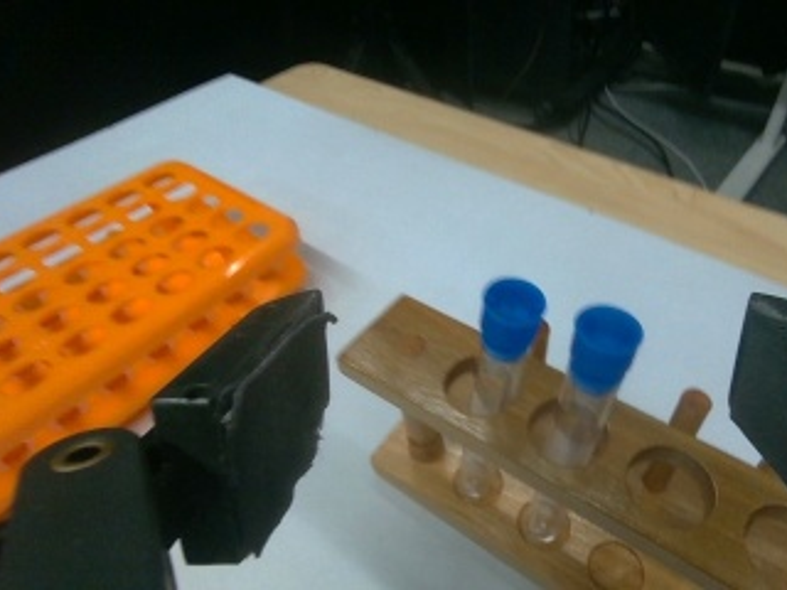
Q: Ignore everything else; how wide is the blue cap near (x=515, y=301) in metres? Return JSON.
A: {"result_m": 0.014}
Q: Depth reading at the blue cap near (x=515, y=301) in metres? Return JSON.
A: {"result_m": 0.136}
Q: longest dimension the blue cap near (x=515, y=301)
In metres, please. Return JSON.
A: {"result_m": 0.022}
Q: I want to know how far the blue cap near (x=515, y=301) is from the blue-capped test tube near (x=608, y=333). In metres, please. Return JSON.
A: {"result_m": 0.024}
